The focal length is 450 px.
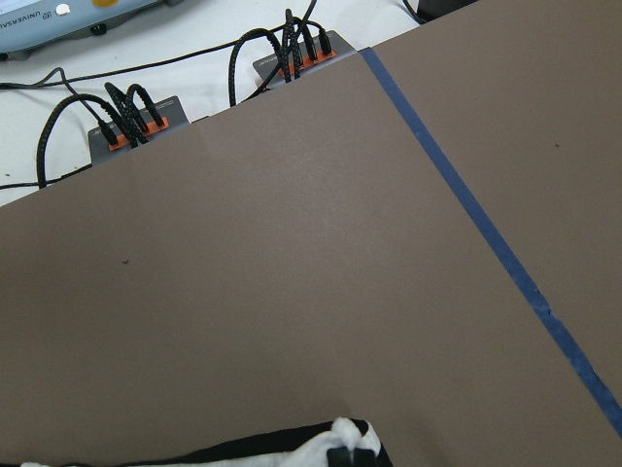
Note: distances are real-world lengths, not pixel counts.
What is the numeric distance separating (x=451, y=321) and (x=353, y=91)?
177 mm

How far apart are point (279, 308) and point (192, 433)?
8.2 centimetres

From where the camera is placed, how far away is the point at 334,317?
0.267 m

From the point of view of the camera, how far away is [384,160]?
0.307 metres

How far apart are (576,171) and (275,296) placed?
0.213 m

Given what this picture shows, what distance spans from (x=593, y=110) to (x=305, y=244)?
0.224m

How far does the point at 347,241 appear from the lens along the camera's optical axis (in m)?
0.285

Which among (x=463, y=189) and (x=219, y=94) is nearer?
(x=463, y=189)

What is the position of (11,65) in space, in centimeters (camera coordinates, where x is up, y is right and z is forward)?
(18.4, -33.4, 49.6)

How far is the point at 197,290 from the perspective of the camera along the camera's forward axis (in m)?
0.278

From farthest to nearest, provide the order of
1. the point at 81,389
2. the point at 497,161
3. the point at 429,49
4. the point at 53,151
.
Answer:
the point at 53,151 → the point at 429,49 → the point at 497,161 → the point at 81,389

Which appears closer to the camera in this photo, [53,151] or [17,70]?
[53,151]

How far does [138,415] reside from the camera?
0.249m

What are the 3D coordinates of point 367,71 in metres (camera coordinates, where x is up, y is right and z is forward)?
(0.120, 0.042, 0.337)

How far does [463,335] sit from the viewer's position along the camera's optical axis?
25.9cm

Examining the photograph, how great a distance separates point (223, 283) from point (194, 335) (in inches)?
1.37

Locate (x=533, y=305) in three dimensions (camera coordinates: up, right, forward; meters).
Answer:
(-0.043, 0.130, 0.264)

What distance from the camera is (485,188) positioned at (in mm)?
295

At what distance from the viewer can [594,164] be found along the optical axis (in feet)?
0.976

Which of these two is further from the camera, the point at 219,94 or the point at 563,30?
the point at 219,94

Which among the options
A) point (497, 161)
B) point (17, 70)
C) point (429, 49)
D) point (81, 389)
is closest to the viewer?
point (81, 389)

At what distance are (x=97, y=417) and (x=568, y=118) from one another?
1.164 ft

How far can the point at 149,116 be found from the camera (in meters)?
0.420
